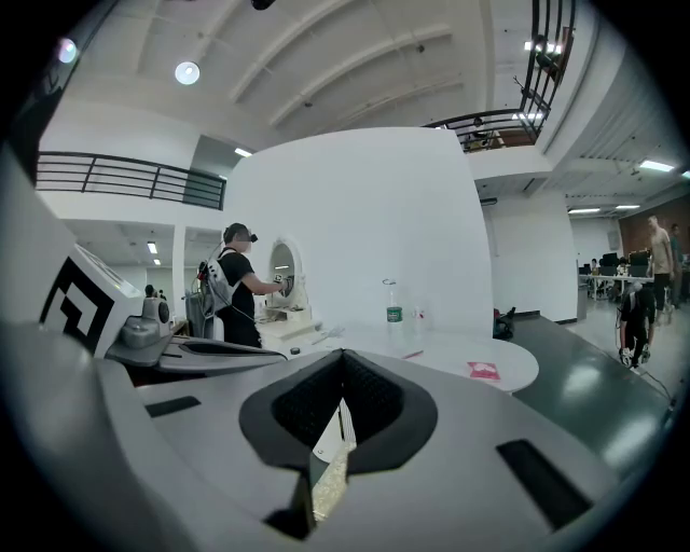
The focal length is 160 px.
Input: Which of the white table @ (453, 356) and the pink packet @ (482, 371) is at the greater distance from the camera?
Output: The white table
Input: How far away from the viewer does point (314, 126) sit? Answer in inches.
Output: 130.6 in
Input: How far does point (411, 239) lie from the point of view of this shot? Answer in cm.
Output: 74.8 cm
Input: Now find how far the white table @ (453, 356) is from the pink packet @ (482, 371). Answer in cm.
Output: 13.7 cm
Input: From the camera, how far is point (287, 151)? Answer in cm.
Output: 136.9 cm
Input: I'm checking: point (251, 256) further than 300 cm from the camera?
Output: No
